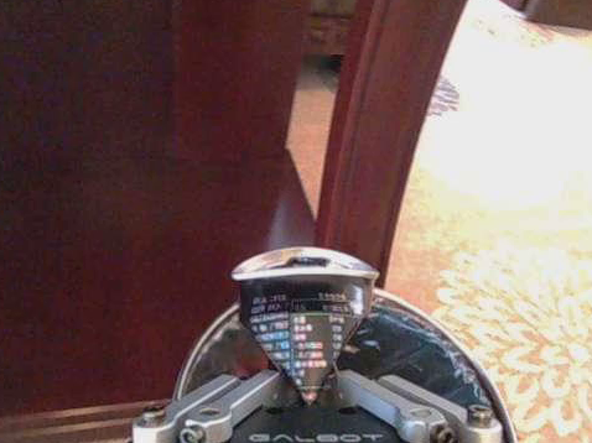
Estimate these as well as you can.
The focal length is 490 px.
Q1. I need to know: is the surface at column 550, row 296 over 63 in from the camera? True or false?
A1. false

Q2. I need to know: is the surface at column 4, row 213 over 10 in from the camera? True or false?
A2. true

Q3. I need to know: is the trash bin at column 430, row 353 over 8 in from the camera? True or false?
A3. true

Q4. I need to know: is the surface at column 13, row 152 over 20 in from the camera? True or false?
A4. true

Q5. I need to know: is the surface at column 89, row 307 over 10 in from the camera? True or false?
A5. true

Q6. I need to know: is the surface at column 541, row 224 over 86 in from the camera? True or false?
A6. false

